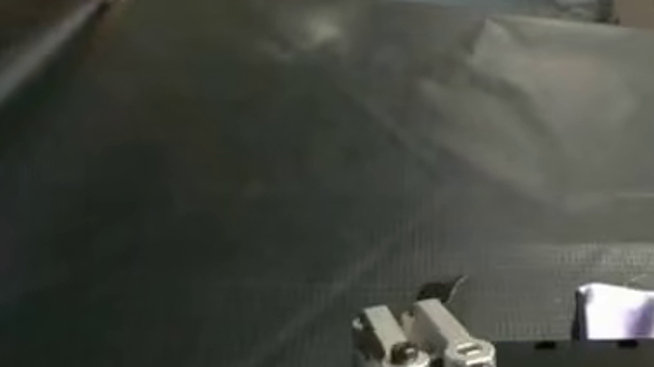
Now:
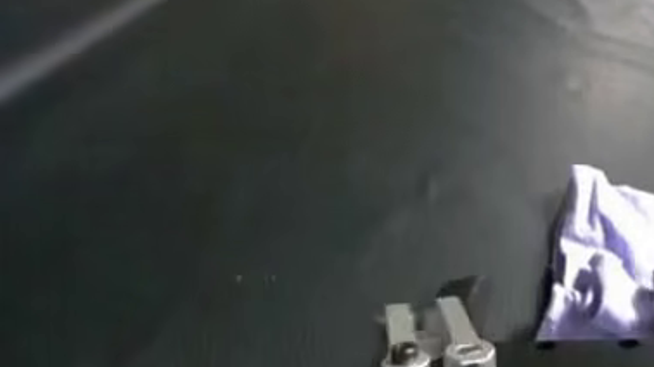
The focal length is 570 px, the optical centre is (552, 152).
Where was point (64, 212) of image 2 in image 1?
out of view
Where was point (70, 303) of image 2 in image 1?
out of view
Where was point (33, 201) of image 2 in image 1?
out of view
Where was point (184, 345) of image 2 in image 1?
out of view
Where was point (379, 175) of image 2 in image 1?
out of view
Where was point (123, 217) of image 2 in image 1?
out of view
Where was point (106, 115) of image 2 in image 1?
out of view
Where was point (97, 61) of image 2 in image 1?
out of view
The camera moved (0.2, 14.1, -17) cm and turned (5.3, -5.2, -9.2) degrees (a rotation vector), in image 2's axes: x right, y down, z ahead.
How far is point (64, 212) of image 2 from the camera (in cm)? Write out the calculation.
Match in image 1: out of view, so can't triangulate
Estimated depth ≈ 21.1 cm
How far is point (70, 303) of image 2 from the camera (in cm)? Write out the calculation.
Match in image 1: out of view, so can't triangulate
Estimated depth ≈ 18.6 cm
